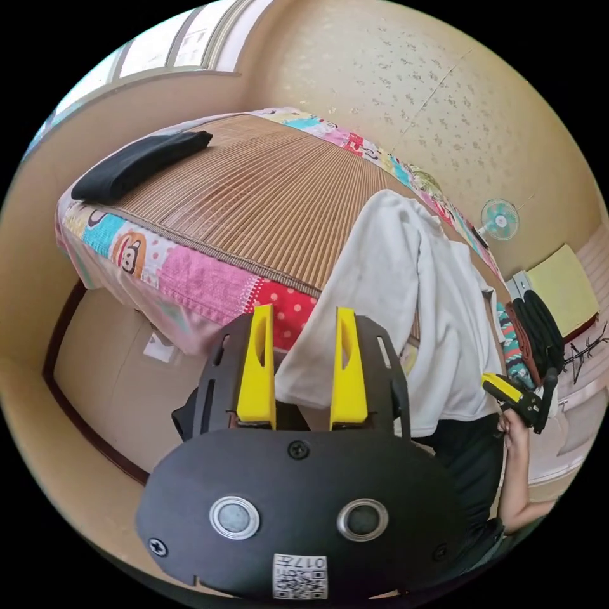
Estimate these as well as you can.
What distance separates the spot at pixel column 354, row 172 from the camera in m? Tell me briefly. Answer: Roughly 0.516m from the viewpoint.
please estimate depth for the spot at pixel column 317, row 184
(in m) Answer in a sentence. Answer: It's 0.377m away.
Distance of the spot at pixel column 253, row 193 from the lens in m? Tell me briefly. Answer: 0.291m from the camera.
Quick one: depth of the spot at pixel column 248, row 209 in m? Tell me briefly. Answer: Looks like 0.268m.
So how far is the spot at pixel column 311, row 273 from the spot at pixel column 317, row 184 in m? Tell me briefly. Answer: Roughly 0.286m in a straight line.
